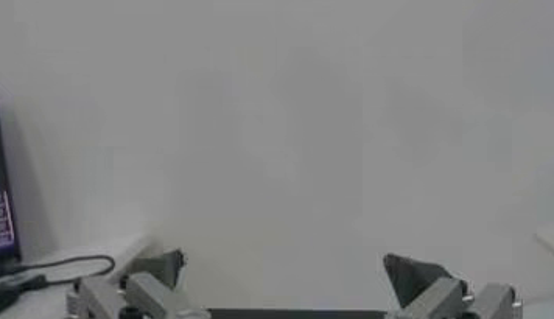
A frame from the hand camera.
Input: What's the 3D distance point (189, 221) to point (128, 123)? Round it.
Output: 6 in
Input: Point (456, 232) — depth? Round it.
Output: 26 in
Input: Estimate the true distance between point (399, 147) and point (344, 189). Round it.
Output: 4 in
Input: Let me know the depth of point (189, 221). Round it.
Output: 28 in
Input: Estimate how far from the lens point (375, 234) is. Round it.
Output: 27 in
